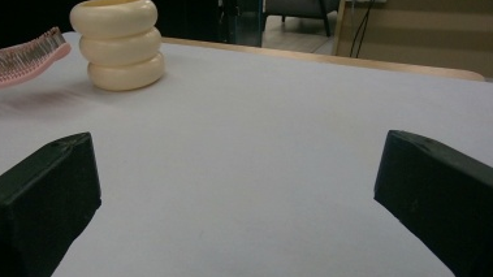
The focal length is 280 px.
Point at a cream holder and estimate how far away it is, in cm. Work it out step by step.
Location: (119, 43)
Edge pixels: (79, 49), (161, 37)
Span in the image = sqrt((161 - 79)**2 + (49 - 37)**2) = 83 px
Actual span ~ 9.9 cm
Distance from the camera = focal length * actual span / span in the image = 280 * 9.9 / 83 = 33.4 cm
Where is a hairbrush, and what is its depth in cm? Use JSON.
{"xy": [13, 55], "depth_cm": 31.4}
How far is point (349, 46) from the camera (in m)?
1.399
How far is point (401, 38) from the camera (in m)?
1.245
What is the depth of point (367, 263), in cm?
14.5
